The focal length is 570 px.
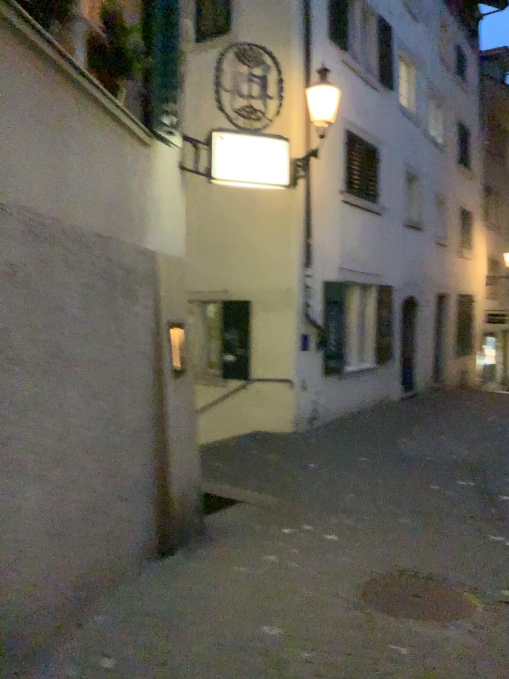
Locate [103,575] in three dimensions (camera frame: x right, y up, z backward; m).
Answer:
(-0.82, -1.34, -3.11)

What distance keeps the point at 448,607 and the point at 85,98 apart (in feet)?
11.4

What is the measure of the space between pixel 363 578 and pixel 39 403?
2.52m

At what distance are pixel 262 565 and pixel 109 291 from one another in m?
2.20

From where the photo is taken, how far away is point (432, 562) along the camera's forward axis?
424 cm

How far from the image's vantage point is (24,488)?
230 centimetres

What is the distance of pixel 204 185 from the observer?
190 inches

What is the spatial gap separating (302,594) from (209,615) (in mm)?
662

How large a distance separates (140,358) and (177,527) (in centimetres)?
145

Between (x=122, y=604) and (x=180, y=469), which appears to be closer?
(x=122, y=604)

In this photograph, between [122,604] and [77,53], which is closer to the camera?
[77,53]

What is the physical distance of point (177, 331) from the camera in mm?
4379

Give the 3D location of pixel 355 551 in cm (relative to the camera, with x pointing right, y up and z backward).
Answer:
(79, -171, -441)

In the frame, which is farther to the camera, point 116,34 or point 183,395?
point 183,395

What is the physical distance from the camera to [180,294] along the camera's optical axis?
467cm

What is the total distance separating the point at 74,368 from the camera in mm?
2791

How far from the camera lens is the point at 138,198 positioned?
11.7ft

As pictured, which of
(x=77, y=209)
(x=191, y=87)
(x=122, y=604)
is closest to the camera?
(x=77, y=209)

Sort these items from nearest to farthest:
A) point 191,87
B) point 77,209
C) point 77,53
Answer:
point 77,53 → point 77,209 → point 191,87

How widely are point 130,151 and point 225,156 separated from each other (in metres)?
1.51

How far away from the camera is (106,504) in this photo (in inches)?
124

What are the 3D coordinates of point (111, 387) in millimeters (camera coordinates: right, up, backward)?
(-820, -318, -3271)

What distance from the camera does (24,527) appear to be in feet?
7.54
